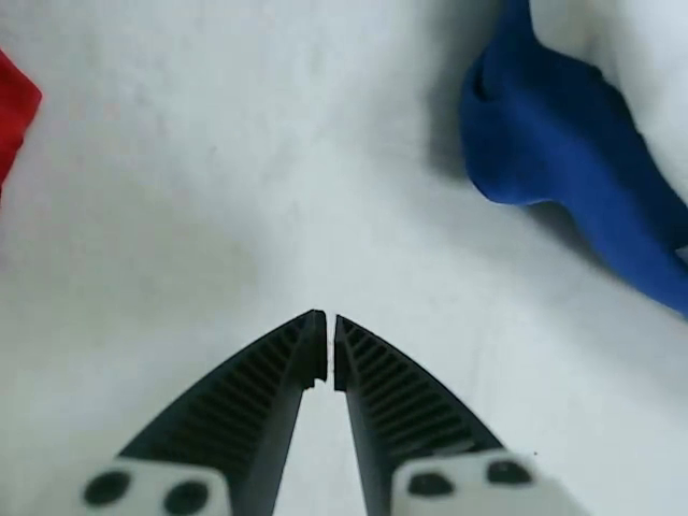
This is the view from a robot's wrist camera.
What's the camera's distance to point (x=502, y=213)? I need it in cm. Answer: 17.1
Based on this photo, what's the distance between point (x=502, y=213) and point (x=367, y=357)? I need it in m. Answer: 0.085
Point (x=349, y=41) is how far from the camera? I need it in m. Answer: 0.164
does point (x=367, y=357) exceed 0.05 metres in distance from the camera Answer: yep
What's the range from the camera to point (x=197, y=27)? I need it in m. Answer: 0.158
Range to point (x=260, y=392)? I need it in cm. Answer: 10.0
